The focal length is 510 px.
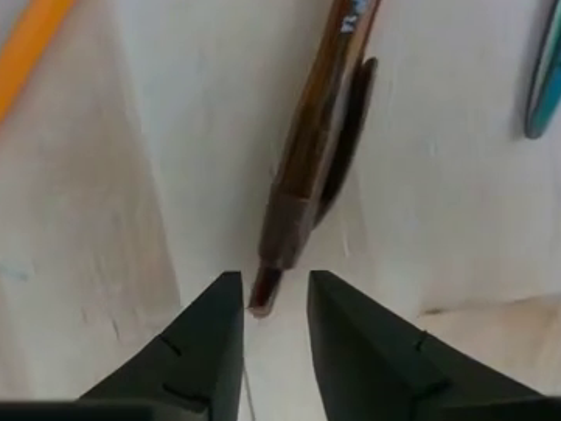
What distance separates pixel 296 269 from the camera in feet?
0.39

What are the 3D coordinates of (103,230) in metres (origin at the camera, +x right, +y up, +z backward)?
(-0.042, -0.005, -0.117)

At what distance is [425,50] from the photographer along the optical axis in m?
0.11

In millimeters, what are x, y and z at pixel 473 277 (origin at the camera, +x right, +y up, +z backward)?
(44, -16, -121)

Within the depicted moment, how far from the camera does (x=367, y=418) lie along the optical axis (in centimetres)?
7.6

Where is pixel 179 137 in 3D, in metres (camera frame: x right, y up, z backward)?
(-0.023, 0.017, -0.114)

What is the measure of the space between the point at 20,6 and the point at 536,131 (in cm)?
11.6

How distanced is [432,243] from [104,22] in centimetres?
9.0

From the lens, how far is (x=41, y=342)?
12.2 centimetres

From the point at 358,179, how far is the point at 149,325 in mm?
61

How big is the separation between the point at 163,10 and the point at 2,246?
0.07m

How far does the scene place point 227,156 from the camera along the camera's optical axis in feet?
0.38

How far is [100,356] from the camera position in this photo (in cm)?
12.3

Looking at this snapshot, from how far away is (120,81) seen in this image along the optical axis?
0.11 meters

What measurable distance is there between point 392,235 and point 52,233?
3.16 inches

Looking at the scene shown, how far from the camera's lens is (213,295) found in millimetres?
89

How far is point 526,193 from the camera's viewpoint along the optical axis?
0.12 meters

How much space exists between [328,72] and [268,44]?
1.6 centimetres
